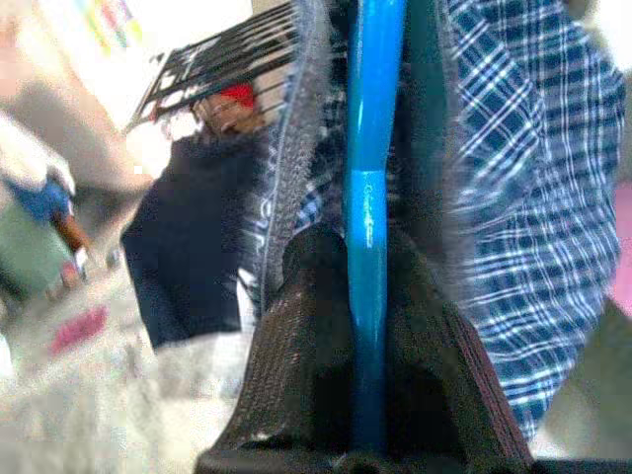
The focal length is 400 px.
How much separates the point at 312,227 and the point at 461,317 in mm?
35

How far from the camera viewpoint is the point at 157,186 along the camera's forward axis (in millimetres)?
719

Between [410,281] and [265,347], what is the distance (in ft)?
0.086

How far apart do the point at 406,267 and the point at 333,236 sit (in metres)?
0.016

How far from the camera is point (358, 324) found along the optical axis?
0.065m

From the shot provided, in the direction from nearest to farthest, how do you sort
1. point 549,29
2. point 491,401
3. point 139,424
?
1. point 491,401
2. point 549,29
3. point 139,424

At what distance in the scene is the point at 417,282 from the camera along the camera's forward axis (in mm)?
67

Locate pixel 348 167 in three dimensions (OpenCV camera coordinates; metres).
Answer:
(0.006, -0.012, 0.071)

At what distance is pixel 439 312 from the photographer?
0.061 meters

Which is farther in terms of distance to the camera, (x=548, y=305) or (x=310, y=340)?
(x=548, y=305)

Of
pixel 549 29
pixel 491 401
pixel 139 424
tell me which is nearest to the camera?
pixel 491 401

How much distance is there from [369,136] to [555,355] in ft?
0.441

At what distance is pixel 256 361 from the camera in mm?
61

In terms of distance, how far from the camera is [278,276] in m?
0.087

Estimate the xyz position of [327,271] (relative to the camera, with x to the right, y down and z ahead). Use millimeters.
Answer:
(2, 7, 70)

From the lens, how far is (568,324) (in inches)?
6.14

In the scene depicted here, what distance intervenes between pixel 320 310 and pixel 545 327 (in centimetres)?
12.7

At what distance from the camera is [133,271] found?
67.0 cm

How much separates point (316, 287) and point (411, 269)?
17 mm

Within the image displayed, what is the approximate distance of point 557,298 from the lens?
0.511ft

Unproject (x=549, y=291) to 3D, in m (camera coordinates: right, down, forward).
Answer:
(0.091, 0.023, 0.155)

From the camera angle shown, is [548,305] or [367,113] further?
[548,305]

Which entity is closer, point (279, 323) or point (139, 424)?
point (279, 323)
